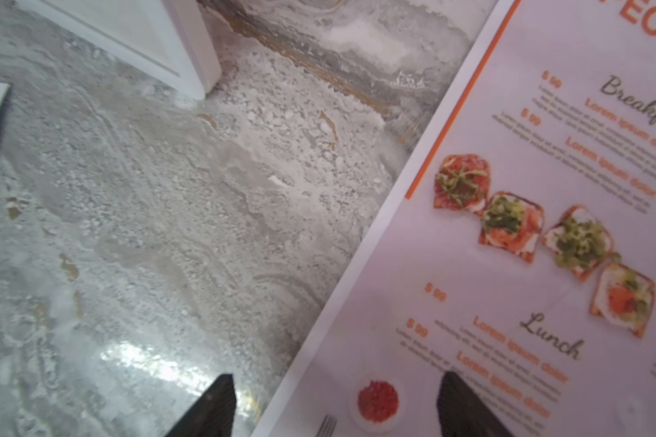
Fingertips to the pale menu seen at 554,267: how far? Tell me briefly.

About 9.9 cm straight-line.

